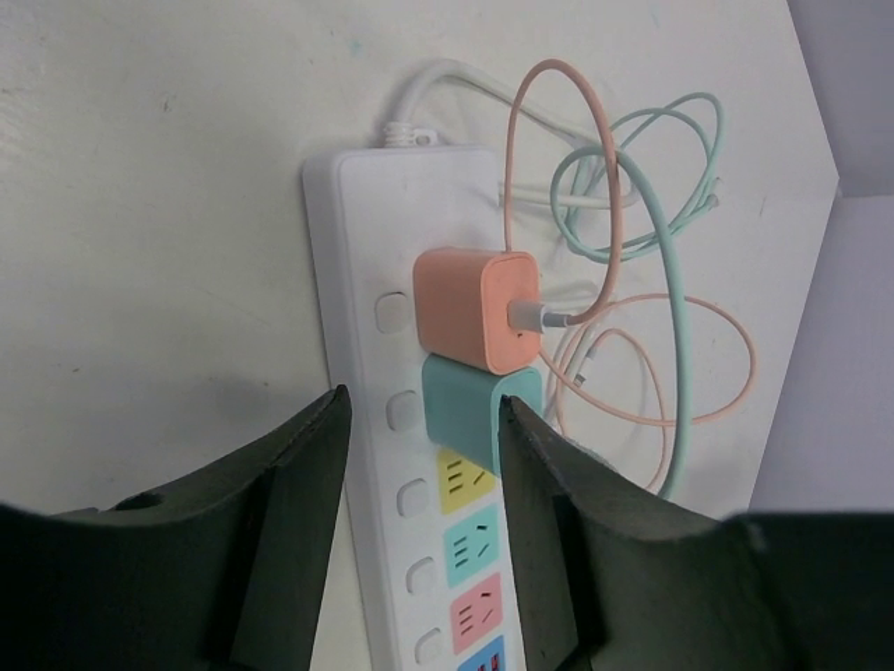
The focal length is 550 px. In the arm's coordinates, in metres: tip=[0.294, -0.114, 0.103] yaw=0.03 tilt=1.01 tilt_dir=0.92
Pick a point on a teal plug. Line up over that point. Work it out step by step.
Teal plug: pixel (461, 394)
Spot straight below the gripper: (265, 354)
Gap right in the picture ~ 0.050 m
Gap up in the picture ~ -0.012 m
Picture right, in the arm's axes = (cos(yaw), sin(yaw)) = (cos(0.03), sin(0.03)) = (1.000, 0.030)
Picture up, in the arm's axes = (-sin(yaw), cos(yaw)) = (-0.030, 1.000)
Move = gap right * picture right + gap up * picture up = 0.050 * (1.000, 0.030) + (-0.012) * (-0.030, 1.000) = (0.050, -0.011) m
Goal = tip + move = (0.294, -0.114) + (0.050, -0.011) = (0.344, -0.125) m
Distance to move = sqrt(0.050**2 + (-0.011)**2) = 0.051 m
Lined up already (within 0.02 m)? 0.051 >= 0.02, so no
